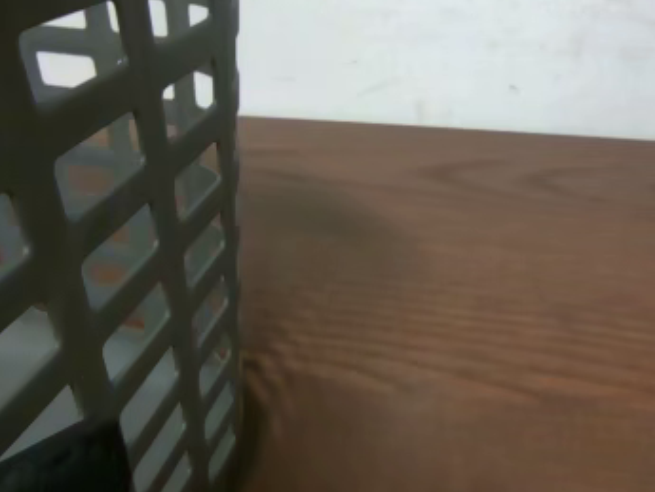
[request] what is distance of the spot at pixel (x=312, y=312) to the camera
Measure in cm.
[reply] 36.8 cm
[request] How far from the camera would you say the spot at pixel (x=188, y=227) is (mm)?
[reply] 184 mm
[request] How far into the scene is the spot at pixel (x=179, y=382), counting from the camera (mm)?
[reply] 201 mm
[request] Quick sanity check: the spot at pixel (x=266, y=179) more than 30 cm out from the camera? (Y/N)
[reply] Y
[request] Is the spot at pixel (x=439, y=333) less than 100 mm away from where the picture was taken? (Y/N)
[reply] N
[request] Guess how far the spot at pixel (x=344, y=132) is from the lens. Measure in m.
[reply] 0.582 m
